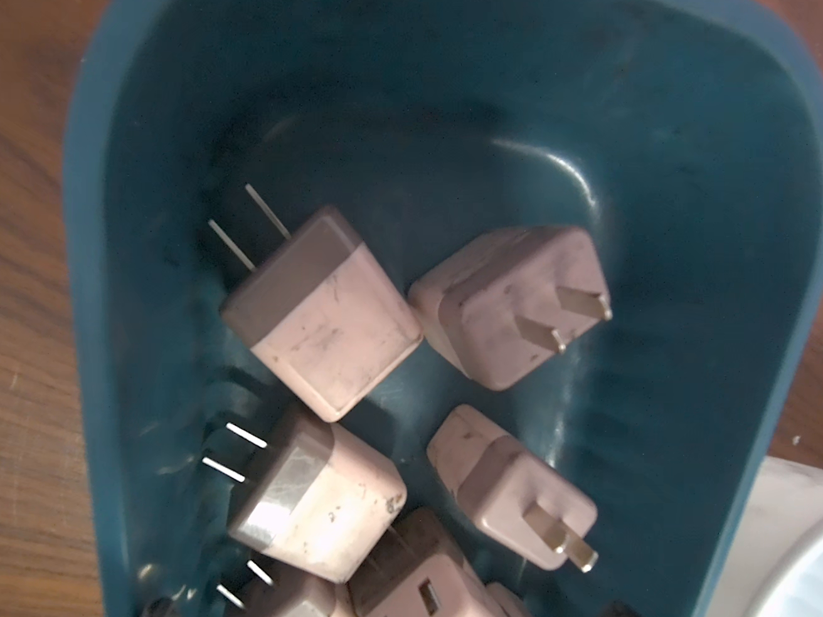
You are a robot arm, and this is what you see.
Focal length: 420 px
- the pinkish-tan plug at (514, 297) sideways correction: 1.3 inches right.
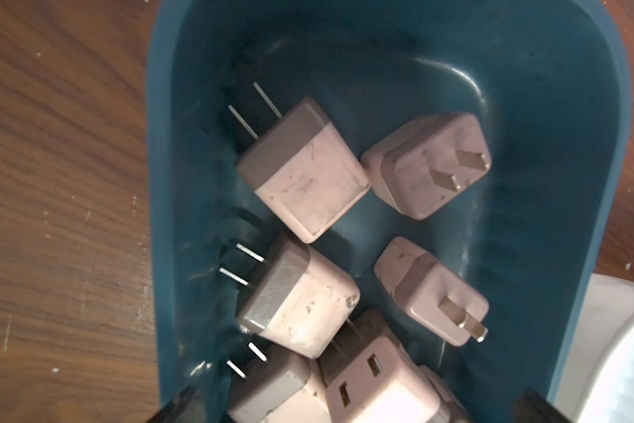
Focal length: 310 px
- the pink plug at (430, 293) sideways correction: 1.3 inches right.
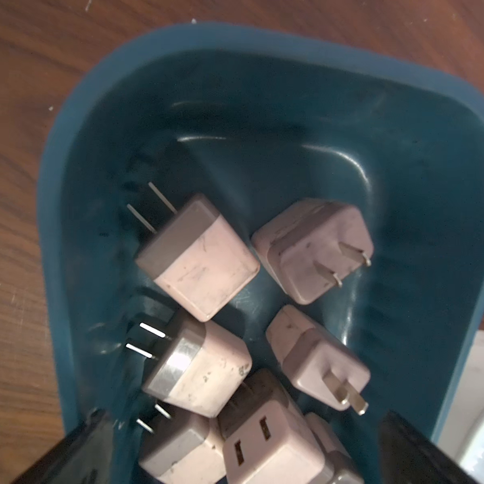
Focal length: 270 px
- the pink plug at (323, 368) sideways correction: 1.5 inches right.
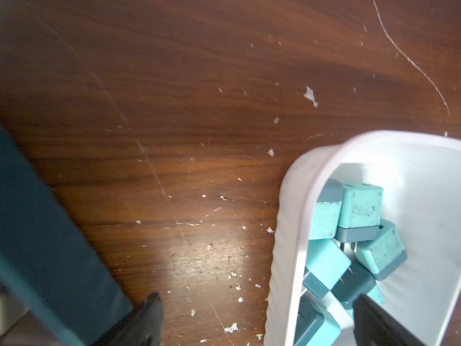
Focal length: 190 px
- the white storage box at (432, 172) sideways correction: 6.2 inches right.
